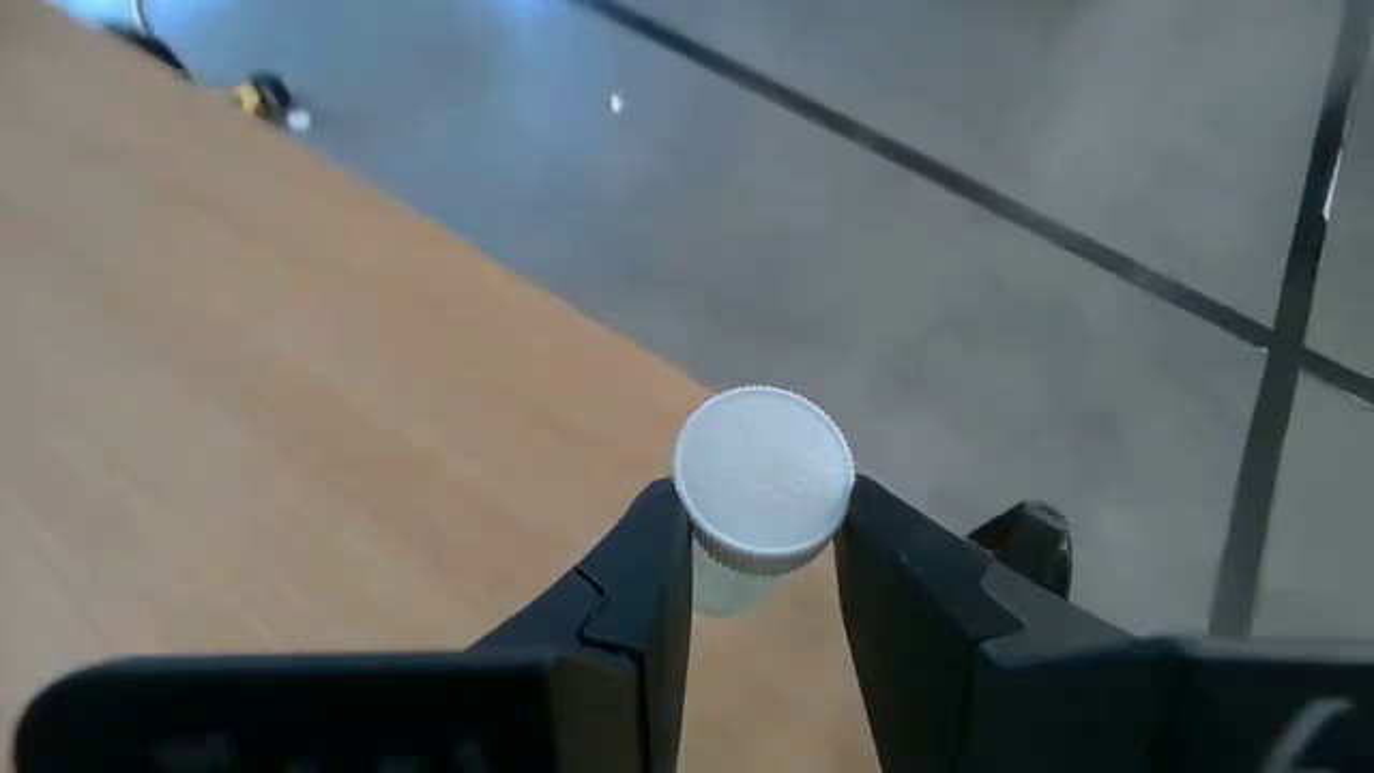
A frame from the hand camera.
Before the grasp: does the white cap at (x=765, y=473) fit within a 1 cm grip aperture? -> no
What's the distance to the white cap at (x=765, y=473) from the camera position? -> 0.097 m
